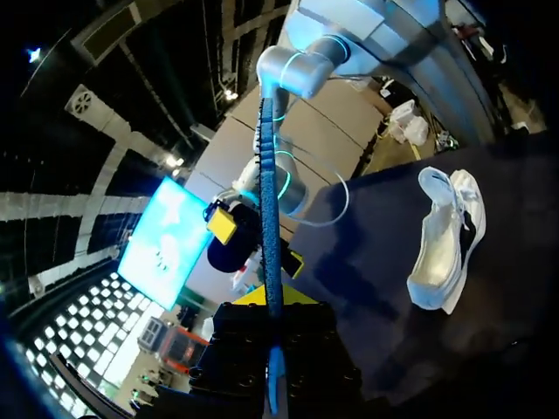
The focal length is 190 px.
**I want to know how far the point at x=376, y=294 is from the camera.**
35.2 cm

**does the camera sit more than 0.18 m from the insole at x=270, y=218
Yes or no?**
no

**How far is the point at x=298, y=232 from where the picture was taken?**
104.0 cm

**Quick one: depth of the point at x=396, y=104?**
185.6 cm

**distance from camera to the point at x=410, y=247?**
33.7 cm

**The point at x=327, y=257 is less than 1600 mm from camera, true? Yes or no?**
yes

